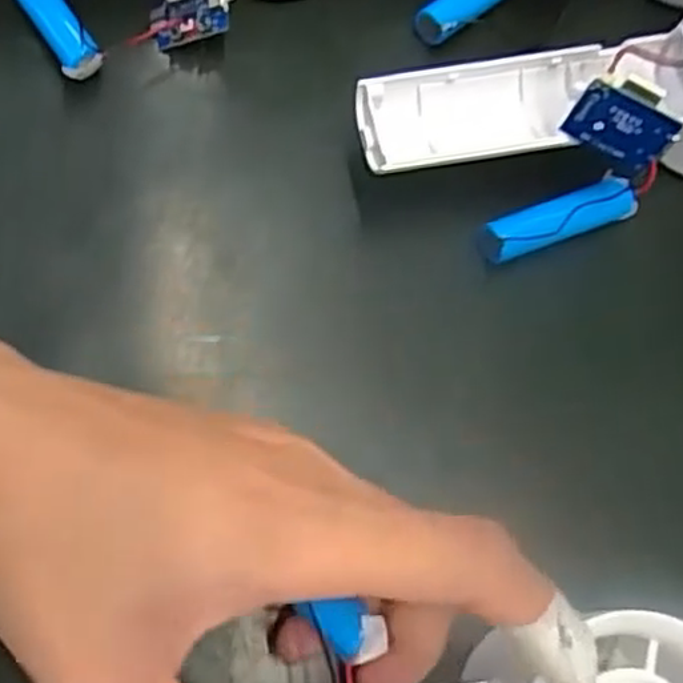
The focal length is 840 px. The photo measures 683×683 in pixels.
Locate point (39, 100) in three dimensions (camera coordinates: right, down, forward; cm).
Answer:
(-11.2, -9.0, 29.5)

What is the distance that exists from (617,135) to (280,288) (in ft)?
0.39

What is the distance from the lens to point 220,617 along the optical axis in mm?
180

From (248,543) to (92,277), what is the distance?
0.15m

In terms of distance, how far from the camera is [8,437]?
18.2 cm

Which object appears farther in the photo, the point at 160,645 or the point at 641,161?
the point at 641,161

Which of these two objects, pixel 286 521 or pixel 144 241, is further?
pixel 144 241

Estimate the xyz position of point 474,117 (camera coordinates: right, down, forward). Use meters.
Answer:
(0.044, -0.078, 0.308)

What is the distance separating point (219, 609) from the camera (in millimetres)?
179

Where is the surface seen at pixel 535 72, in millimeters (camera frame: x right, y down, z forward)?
(62, -91, 301)

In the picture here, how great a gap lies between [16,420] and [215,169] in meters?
0.14

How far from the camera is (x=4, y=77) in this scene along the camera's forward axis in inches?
11.55

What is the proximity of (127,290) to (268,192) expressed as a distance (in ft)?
0.20

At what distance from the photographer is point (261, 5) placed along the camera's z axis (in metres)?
0.32

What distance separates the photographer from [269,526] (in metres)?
0.18

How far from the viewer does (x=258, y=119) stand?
0.30 m

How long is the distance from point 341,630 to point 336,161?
6.34 inches

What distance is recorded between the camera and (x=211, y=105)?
30.7 centimetres

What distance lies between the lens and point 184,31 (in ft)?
0.99

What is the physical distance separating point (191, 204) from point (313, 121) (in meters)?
0.05
